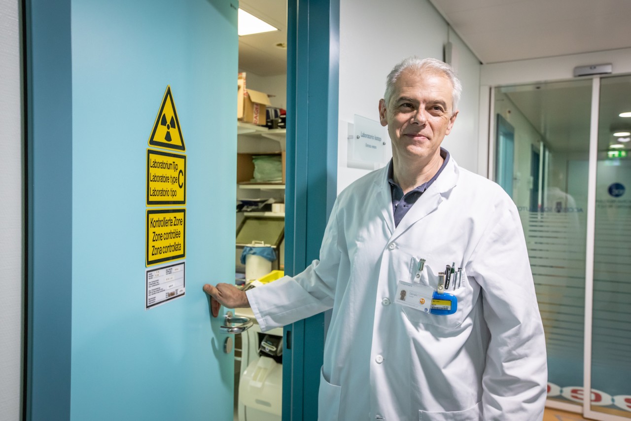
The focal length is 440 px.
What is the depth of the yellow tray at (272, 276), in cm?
266.8
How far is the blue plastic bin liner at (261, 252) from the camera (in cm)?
302.9
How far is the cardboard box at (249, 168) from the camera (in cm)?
353.5
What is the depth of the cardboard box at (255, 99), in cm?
304.3
